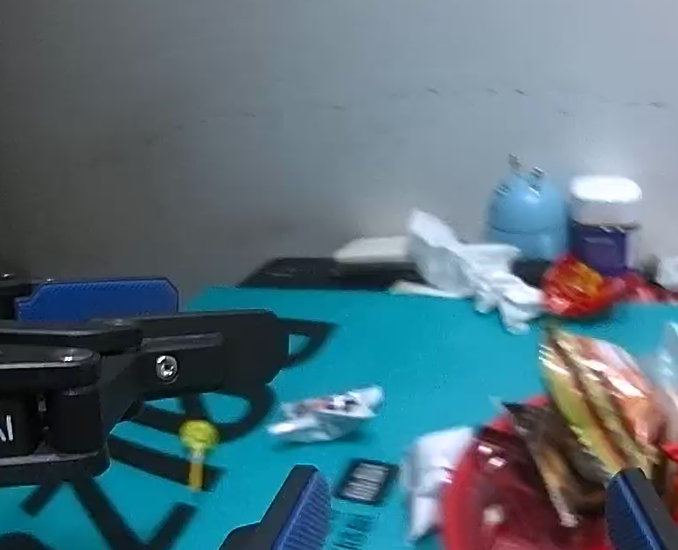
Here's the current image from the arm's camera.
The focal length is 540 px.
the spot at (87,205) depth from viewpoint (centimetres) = 94.7
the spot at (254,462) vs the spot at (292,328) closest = spot at (254,462)
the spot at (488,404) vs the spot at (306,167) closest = spot at (488,404)
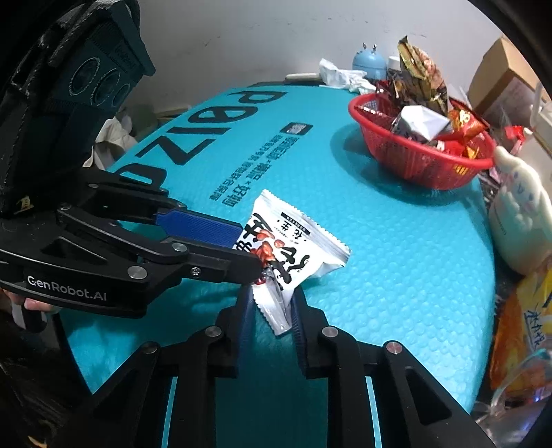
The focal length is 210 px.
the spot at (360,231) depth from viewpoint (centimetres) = 15.6
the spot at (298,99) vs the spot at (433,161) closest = spot at (433,161)
